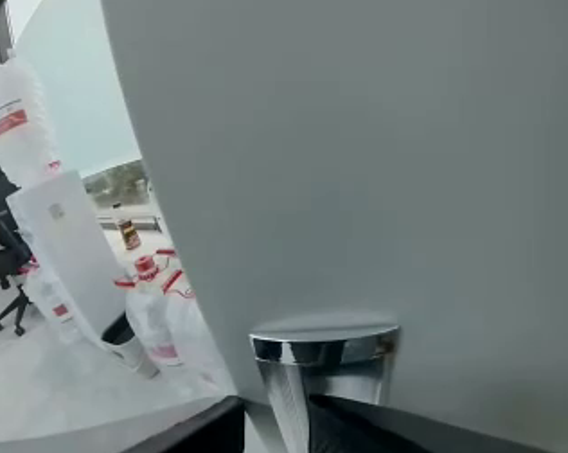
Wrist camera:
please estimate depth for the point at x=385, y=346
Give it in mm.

Approximately 80 millimetres.

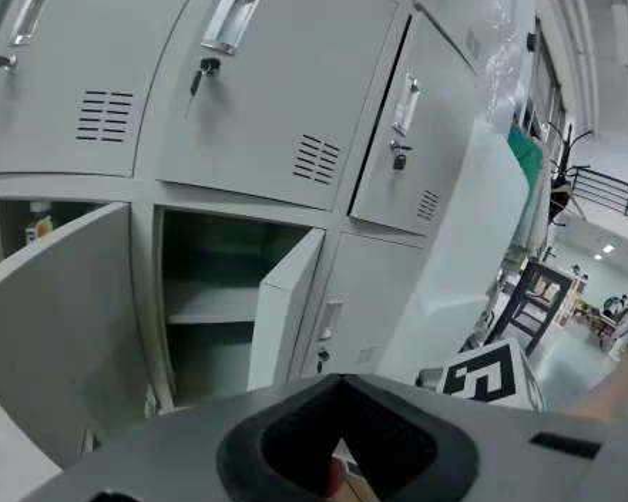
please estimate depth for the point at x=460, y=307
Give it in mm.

Approximately 599 millimetres.

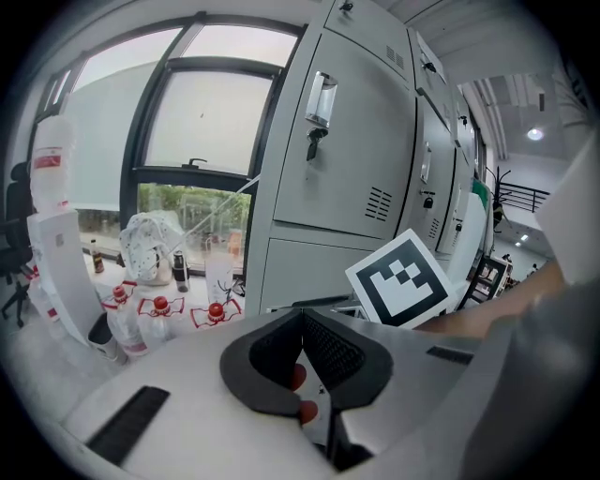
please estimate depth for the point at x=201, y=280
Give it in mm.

Approximately 819 millimetres.

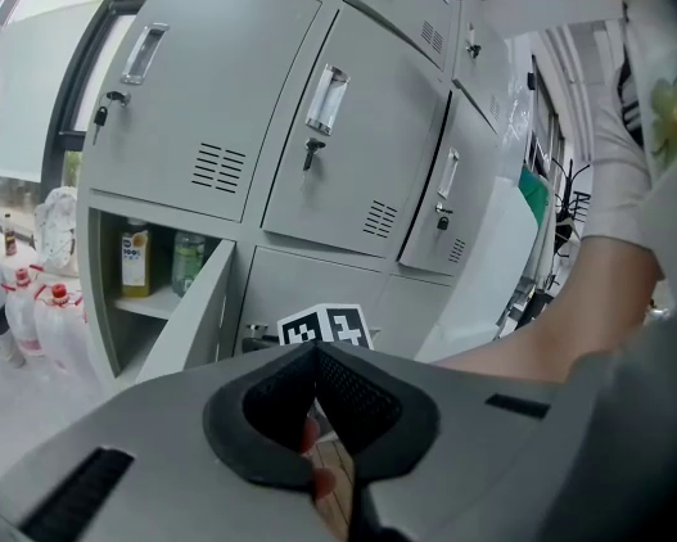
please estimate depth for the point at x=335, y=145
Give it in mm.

Approximately 258 millimetres.

